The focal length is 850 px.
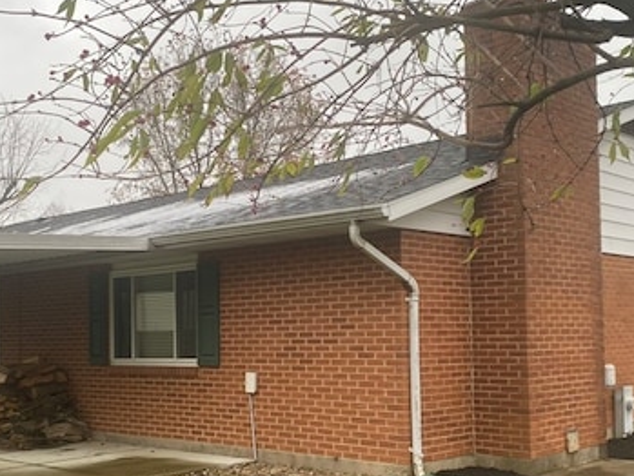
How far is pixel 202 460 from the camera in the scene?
9.27 metres

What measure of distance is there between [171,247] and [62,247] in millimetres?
1454

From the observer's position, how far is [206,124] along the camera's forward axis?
322cm

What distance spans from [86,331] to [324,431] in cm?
433

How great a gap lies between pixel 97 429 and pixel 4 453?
132 cm

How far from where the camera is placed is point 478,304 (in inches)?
362

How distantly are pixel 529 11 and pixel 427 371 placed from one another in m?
5.62

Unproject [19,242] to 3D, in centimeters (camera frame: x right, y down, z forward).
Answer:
(-286, 4, 805)

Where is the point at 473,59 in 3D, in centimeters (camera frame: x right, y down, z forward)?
(84, -96, 475)

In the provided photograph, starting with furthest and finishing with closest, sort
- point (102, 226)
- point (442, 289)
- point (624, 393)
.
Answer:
point (102, 226)
point (624, 393)
point (442, 289)

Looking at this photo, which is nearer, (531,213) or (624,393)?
(531,213)

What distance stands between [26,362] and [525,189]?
713 centimetres

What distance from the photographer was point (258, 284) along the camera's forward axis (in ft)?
31.1

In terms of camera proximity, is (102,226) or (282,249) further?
(102,226)

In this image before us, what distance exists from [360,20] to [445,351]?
220 inches

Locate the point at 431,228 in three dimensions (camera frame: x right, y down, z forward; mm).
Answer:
(1152, -92, 8722)

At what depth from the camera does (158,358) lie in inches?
420

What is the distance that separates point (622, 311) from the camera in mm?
11636

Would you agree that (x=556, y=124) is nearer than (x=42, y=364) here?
Yes

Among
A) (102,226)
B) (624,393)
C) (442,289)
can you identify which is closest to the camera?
(442,289)

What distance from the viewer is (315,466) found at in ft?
28.8

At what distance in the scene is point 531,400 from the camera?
28.6 feet

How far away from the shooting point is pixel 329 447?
341 inches
